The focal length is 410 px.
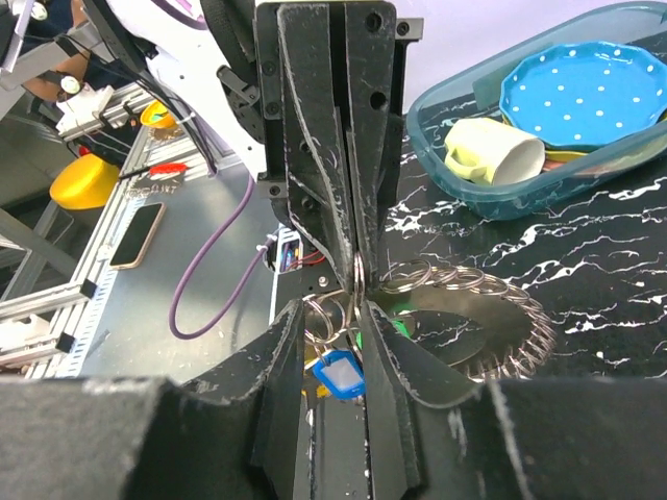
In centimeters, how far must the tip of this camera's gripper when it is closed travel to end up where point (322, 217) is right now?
6.0

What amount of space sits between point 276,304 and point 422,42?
1.616ft

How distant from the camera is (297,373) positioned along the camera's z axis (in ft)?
0.373

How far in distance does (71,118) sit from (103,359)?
973 millimetres

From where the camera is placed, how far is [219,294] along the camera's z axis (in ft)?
2.041

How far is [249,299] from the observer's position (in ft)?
1.948

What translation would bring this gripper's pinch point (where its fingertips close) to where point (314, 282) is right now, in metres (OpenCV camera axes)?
(-0.030, 0.019, 0.407)

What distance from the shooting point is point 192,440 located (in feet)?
0.143

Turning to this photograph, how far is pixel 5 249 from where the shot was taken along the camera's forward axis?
2.184 meters

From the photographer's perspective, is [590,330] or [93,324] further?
[93,324]

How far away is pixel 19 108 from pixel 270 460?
3031 mm

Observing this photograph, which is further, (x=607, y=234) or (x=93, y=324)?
(x=93, y=324)

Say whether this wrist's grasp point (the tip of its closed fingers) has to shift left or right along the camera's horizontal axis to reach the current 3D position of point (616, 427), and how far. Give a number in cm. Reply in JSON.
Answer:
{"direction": "right", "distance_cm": 2.4}

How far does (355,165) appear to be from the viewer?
0.545ft

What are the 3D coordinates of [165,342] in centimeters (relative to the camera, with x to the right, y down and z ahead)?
(-25.6, 13.0, 60.4)

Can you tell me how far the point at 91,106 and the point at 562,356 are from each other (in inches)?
54.71

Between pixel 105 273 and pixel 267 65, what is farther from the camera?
pixel 105 273

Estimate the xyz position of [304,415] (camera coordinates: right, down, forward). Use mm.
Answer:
(-37, 181, 457)

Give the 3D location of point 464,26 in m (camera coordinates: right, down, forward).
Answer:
(0.206, -0.370, 0.657)

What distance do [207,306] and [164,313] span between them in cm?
8.3

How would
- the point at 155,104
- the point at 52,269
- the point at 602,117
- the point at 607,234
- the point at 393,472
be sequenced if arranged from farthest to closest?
the point at 52,269, the point at 155,104, the point at 602,117, the point at 607,234, the point at 393,472

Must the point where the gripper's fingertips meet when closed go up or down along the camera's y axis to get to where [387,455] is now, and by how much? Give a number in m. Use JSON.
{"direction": "down", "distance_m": 0.019}

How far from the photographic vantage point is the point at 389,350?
95 mm

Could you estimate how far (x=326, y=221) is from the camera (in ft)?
0.606

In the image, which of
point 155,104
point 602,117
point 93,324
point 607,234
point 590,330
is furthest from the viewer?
point 155,104

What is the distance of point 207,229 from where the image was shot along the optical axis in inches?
28.59

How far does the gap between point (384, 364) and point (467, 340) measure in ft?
1.273
